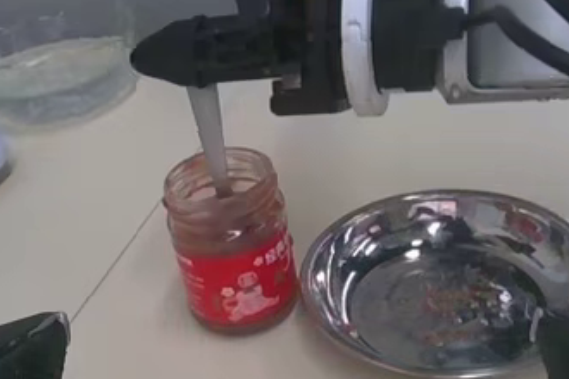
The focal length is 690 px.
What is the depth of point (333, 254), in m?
0.370
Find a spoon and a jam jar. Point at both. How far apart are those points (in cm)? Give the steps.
Spoon: at (211, 142), depth ≈ 32.2 cm
Jam jar: at (231, 240), depth ≈ 32.8 cm
Offset across the image ≈ 4.7 cm
Depth offset = 32.8 − 32.2 = 0.6 cm
Straight-line distance = √(offset across the image² + depth offset²) = √(4.7² + 0.6²) = 4.7 cm
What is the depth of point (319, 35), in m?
0.258
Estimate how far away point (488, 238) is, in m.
0.364
